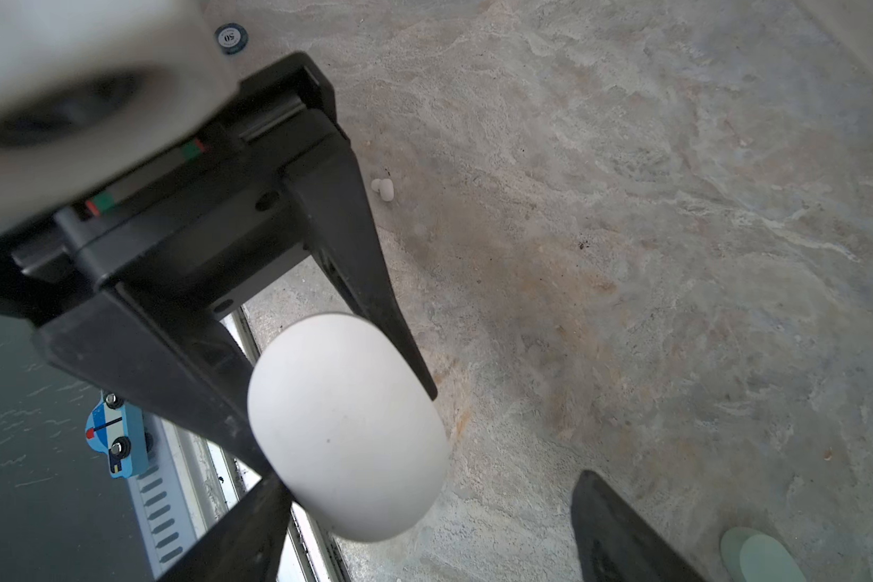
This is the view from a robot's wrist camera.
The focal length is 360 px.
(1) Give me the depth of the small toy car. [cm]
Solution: 30.1
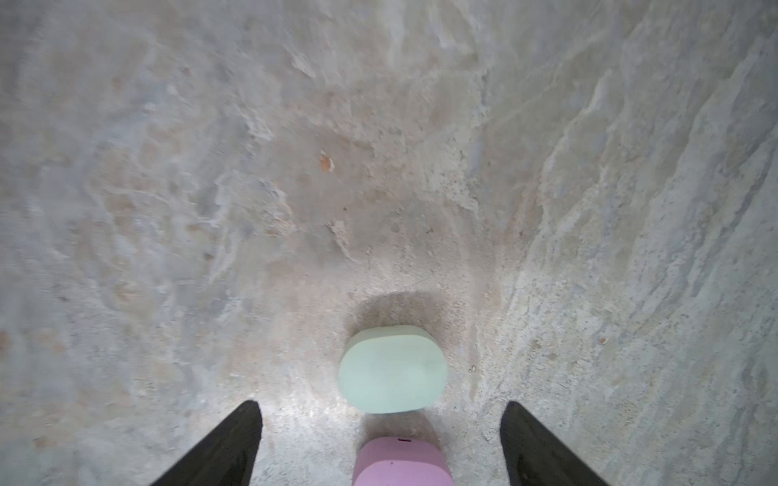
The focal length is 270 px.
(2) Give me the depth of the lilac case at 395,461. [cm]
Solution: 15.4
